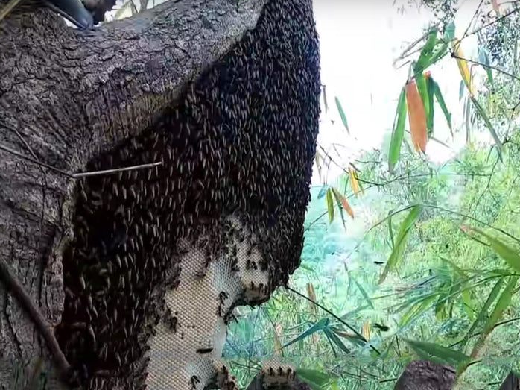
Q: Looking at the picture, what's the actual width of the orange dried leaf at [416, 117]? Reply in plain English.
A: Roughly 3 cm.
Q: How long would the bamboo leaf at [398, 132] be if I held it up to a ruler? Reply in plain English.
A: close to 14 cm
Q: how long is the thing, the orange dried leaf at [416, 117]
Reply in plain English.
A: That's around 12 cm.
Q: How far does the orange dried leaf at [416, 117] lie from the point of view of this shot? Reply in plain English.
A: I'd say 157 cm.
Q: What's the range from the camera to the bamboo leaf at [398, 132]? Reply in plain English.
A: Maybe 153 cm.
